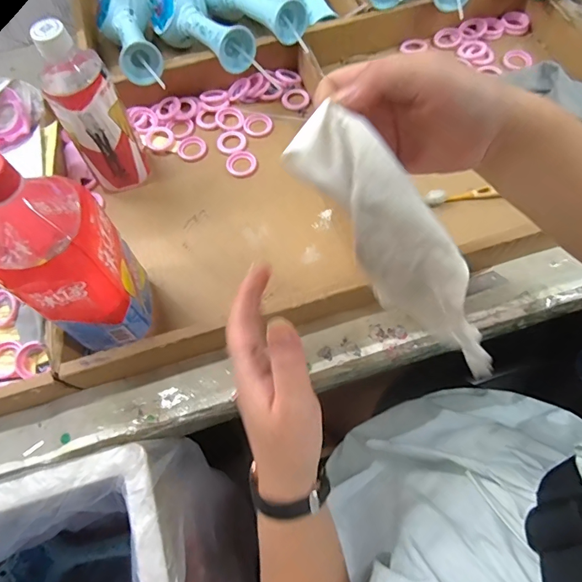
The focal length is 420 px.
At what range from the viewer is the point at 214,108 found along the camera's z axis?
21.78 inches

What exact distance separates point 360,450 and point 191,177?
386 millimetres

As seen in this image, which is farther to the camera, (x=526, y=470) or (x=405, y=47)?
(x=405, y=47)

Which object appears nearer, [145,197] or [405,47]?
[145,197]

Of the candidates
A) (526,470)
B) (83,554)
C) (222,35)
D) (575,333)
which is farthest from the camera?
(575,333)

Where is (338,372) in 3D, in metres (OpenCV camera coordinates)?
(0.047, 0.080, 0.421)

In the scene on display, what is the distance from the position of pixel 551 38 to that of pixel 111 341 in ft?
2.23

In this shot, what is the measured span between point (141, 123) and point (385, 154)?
42.8 cm

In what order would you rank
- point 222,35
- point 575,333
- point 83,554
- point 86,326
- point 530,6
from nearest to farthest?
point 86,326
point 222,35
point 530,6
point 83,554
point 575,333

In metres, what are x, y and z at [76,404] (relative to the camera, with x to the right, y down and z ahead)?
(-0.210, 0.111, 0.408)

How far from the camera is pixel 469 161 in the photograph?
0.900 feet

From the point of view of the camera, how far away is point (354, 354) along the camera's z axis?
425mm

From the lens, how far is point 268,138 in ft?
1.77

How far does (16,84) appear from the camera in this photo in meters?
0.49

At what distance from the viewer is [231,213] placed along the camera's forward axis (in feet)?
1.63

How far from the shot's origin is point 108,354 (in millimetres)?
374

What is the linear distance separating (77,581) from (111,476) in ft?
1.42

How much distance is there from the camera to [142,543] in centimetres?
34.2

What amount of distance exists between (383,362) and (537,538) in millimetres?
196

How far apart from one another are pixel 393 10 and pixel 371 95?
0.43m

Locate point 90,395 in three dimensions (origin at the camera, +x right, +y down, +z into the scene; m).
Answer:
(-0.198, 0.103, 0.412)

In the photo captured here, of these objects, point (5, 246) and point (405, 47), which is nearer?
point (5, 246)

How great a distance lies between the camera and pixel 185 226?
19.28 inches
